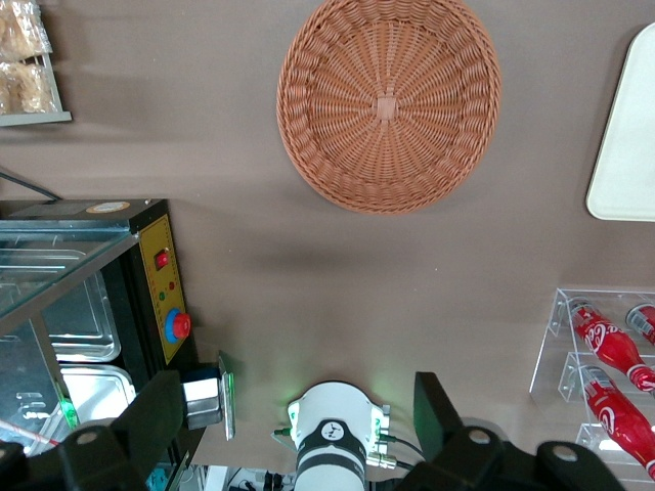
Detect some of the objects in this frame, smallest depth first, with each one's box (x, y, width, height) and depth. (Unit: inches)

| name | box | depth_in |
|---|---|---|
| red soda bottle | [580, 366, 75, 114] | 20.0 |
| red soda bottle | [568, 298, 87, 94] | 21.9 |
| round wicker basket | [277, 0, 223, 214] | 22.2 |
| plastic-wrapped bread | [0, 62, 56, 51] | 22.2 |
| white rack | [0, 54, 72, 73] | 23.2 |
| white cutting board | [586, 24, 69, 197] | 23.2 |
| metal tray | [0, 249, 121, 113] | 25.6 |
| metal tray | [28, 364, 107, 91] | 26.5 |

